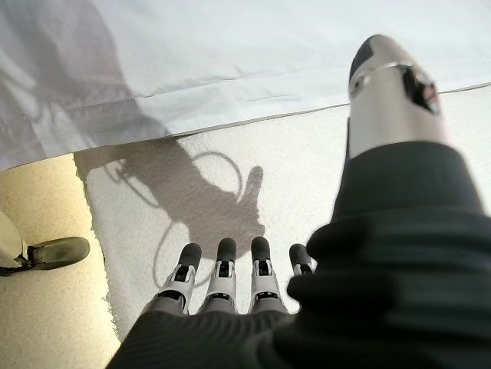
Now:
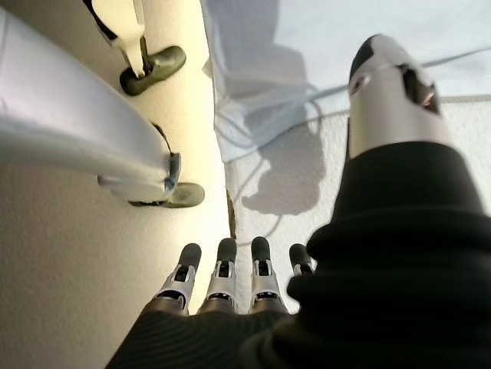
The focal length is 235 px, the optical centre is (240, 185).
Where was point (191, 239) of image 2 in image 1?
[79, 298]
